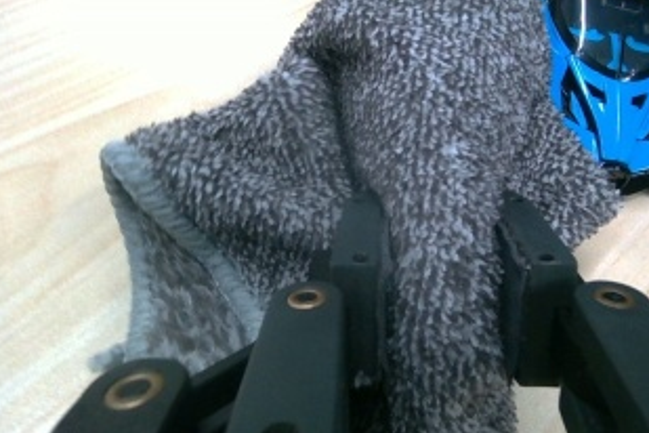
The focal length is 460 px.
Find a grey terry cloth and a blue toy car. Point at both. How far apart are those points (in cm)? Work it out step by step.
Grey terry cloth: at (398, 108), depth ≈ 8.8 cm
Blue toy car: at (637, 97), depth ≈ 15.3 cm
Offset in the image plane ≈ 8.3 cm
Depth offset = 15.3 - 8.8 = 6.5 cm
Distance = √(offset in the image plane² + depth offset²) = √(8.3² + 6.5²) = 10.5 cm
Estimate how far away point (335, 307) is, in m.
0.066
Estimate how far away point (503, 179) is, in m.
0.092
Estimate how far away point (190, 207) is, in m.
0.096
